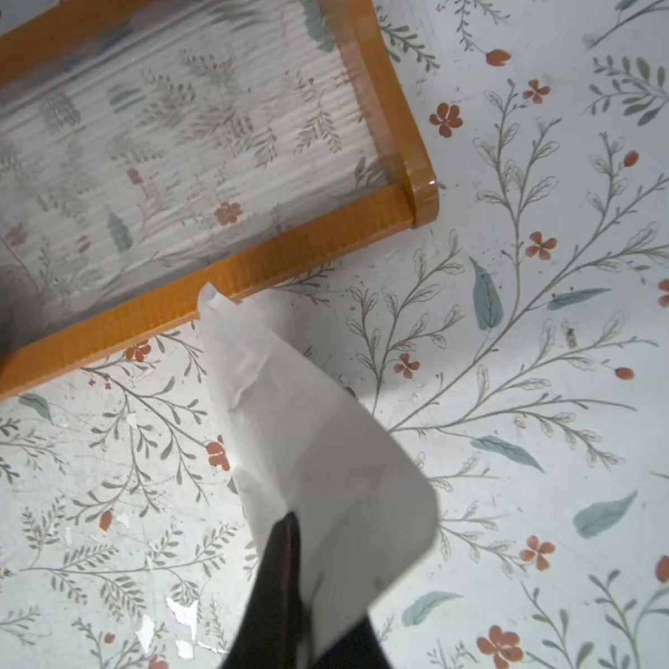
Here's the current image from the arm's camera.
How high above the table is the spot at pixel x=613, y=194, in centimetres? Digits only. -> 0.0
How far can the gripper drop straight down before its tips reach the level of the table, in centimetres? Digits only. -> 10.6
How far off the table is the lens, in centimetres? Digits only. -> 20.3
